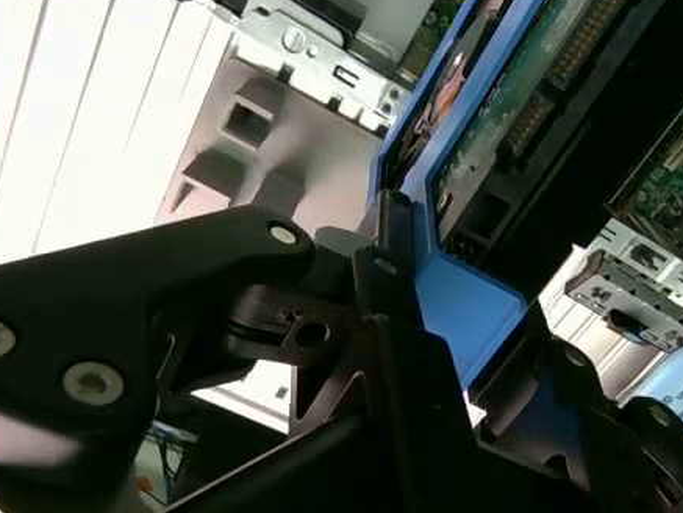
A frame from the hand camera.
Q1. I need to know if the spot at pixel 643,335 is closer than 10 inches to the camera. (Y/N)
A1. N

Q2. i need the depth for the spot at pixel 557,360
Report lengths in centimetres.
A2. 12.0

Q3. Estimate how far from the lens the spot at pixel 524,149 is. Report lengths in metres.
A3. 0.128

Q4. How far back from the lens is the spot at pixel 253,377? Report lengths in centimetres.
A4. 58.2

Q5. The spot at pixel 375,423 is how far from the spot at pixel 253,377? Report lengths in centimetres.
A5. 51.4

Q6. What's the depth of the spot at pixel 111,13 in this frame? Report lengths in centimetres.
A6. 44.9

